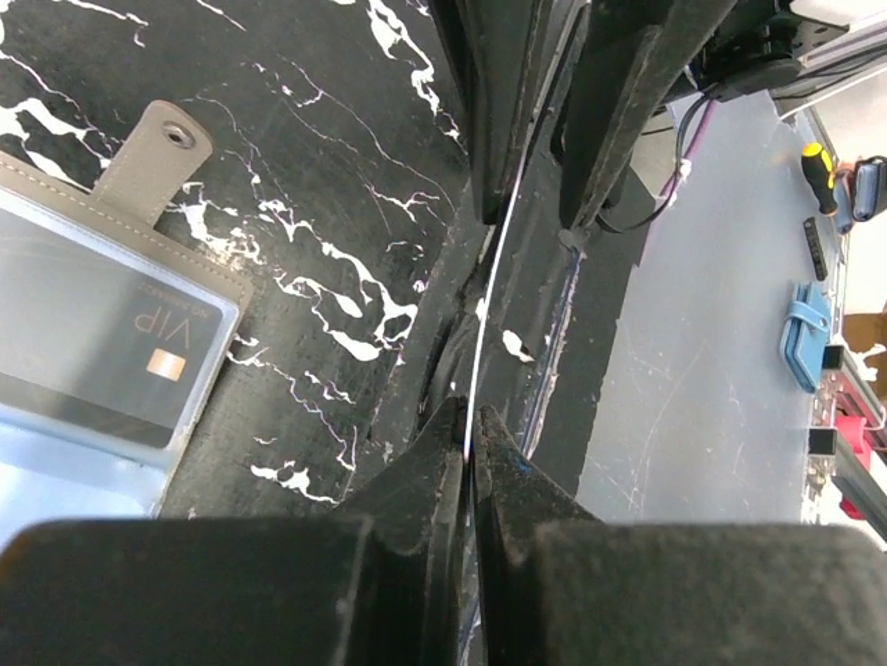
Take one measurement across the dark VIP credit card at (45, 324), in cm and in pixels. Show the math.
Actual span ≈ 5.5 cm
Edge pixels: (18, 408), (74, 240)
Apparent span = √((74 - 18)² + (408 - 240)²) = 177 px
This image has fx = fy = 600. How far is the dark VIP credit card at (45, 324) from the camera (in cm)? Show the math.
Depth = focal length · actual span / apparent span = 600 · 5.5 / 177 = 18.6 cm
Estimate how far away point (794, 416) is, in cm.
64.5
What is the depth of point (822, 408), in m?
0.697
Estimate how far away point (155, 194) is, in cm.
21.0
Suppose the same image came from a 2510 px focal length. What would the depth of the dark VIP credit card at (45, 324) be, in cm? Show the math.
Depth = focal length · actual span / apparent span = 2510 · 5.5 / 177 = 78.0 cm
